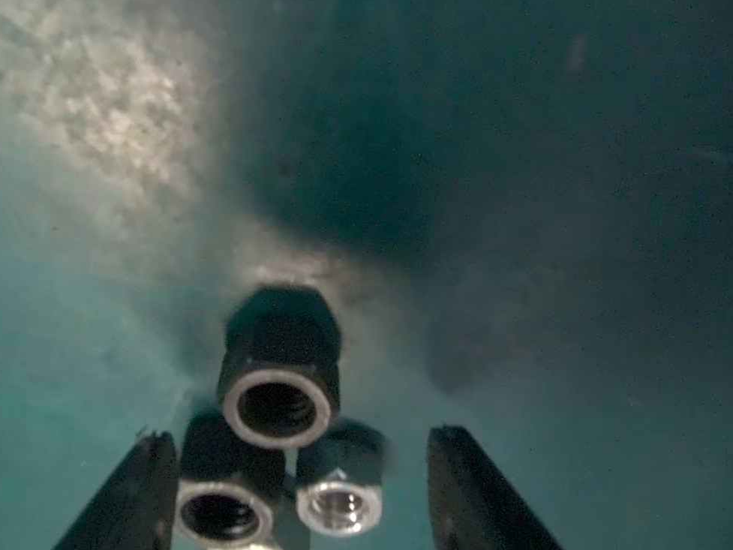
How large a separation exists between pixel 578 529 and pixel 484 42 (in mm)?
114

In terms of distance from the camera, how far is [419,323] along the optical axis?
0.331ft

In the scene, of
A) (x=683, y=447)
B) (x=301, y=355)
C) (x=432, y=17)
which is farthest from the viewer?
(x=683, y=447)

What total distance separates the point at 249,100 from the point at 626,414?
97mm

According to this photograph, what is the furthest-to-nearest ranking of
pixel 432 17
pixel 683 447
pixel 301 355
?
pixel 683 447, pixel 301 355, pixel 432 17

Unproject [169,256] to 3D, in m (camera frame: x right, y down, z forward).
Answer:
(-0.036, -0.003, 0.088)

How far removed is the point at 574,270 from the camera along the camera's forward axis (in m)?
0.097

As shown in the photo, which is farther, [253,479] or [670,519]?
[670,519]

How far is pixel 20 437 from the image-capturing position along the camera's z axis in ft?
0.366

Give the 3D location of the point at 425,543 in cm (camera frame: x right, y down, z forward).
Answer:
(1.3, 6.1, 14.1)

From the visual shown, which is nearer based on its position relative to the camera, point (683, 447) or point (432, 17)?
point (432, 17)

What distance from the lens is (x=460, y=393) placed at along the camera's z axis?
0.112m

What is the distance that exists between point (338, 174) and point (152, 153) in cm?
3.1

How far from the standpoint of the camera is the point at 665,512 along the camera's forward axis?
138 mm

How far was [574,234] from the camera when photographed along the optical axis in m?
0.093

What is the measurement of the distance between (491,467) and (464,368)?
0.76 inches

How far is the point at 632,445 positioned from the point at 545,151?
71mm

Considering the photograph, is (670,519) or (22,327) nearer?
(22,327)

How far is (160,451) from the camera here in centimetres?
8.8

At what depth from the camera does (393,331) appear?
4.00 inches

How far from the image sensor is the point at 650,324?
0.346ft

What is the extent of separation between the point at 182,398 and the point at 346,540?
5.9 centimetres

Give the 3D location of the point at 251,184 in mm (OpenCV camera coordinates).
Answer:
(-19, -14, 82)
